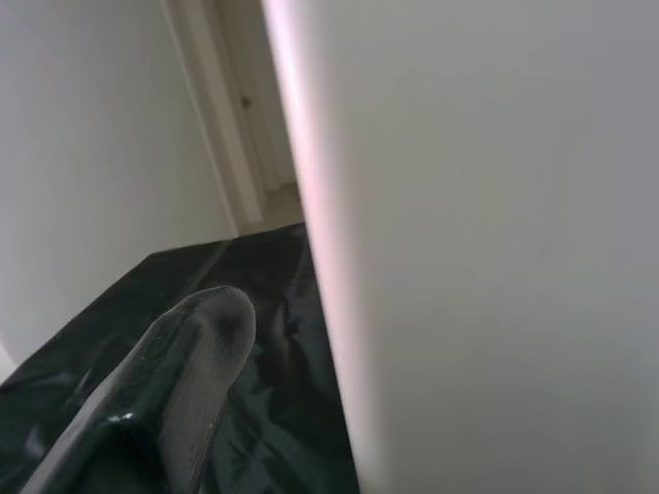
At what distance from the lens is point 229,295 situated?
0.303 ft

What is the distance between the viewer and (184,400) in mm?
66

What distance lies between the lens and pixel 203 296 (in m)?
0.09

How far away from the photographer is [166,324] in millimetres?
74

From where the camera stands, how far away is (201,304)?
0.271ft

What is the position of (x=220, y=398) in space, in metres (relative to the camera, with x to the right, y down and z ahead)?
(-0.022, 0.029, 0.081)

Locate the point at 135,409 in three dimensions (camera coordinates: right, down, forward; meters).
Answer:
(-0.028, 0.023, 0.060)

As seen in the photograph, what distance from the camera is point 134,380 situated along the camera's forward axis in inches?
2.47

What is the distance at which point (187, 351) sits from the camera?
69 mm

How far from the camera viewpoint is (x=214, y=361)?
3.01 inches

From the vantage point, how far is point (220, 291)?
0.09m
